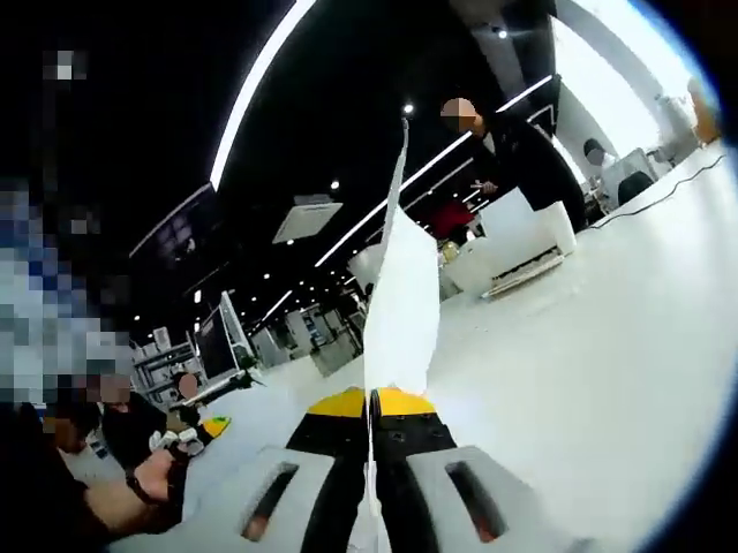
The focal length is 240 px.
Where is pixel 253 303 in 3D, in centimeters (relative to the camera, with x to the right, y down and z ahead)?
(-272.1, 54.7, 518.8)

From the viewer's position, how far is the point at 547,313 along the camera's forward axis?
314 mm

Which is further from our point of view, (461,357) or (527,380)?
(461,357)

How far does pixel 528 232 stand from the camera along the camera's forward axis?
22.29 inches

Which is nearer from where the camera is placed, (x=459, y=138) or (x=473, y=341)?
(x=473, y=341)

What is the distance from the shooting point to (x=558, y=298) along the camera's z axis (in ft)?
1.077

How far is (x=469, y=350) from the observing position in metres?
0.380

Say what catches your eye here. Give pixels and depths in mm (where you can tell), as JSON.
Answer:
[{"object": "white printer", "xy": [513, 248], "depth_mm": 620}, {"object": "table", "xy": [600, 300]}, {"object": "white paper sheet", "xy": [404, 300]}]

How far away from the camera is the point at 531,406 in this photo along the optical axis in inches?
6.29

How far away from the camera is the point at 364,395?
0.100 metres

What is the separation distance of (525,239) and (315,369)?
199.2cm

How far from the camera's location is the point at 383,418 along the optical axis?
8.0 centimetres

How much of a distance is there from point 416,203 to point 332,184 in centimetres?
274.2

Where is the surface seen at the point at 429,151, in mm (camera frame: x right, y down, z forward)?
(1020, -2201, 3641)

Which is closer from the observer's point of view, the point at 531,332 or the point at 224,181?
the point at 531,332

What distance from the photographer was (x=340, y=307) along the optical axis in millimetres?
4319

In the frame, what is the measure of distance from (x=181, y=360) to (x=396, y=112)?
5234mm

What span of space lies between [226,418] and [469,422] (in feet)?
1.182
